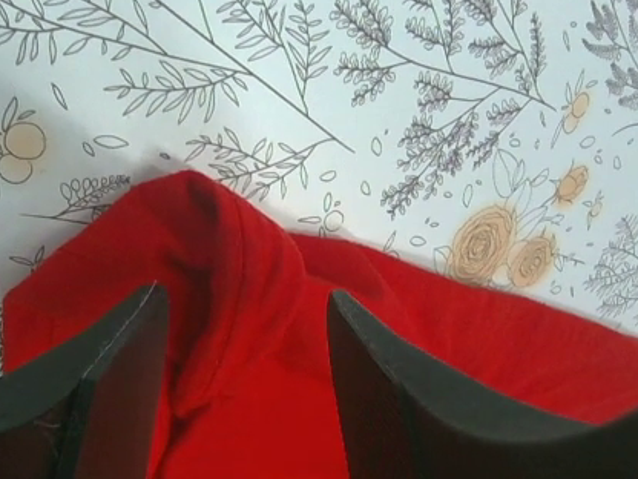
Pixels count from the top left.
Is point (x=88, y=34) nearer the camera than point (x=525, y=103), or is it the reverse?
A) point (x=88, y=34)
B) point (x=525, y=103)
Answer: A)
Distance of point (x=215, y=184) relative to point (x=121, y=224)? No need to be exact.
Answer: 3 centimetres
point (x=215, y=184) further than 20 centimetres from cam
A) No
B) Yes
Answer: A)
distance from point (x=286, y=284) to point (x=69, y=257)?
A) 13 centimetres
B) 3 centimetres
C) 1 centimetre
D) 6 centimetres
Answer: D)
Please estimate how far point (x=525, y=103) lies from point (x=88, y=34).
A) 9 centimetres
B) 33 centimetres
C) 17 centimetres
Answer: C)
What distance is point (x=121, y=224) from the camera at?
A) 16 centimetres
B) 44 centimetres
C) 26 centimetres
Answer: A)
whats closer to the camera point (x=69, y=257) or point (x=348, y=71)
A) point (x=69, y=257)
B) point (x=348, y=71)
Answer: A)
